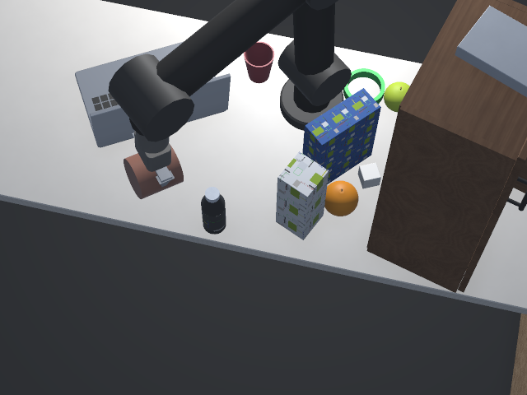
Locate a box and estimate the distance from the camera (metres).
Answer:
[342,134], 2.216 metres

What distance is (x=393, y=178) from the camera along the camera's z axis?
78.66 inches

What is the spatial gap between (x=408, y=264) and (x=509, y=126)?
56.3 centimetres

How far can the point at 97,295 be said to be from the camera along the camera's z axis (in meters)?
3.044

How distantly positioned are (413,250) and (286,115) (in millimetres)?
444

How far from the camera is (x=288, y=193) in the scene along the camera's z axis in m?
2.184

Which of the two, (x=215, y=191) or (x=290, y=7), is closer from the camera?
(x=290, y=7)

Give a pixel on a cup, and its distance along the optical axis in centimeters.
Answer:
[259,62], 250.3 centimeters

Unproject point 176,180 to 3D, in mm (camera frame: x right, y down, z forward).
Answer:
(-175, -34, 2203)

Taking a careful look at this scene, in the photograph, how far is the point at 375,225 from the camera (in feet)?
7.192

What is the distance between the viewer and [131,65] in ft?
6.406

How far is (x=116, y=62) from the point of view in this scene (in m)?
2.506

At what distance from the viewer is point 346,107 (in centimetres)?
223.0

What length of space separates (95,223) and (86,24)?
29.65 inches

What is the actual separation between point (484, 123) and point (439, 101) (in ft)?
0.270

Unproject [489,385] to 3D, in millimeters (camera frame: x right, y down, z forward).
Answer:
(608, 506, 2937)

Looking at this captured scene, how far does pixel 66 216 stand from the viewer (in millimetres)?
3150

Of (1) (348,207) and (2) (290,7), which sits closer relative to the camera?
(2) (290,7)
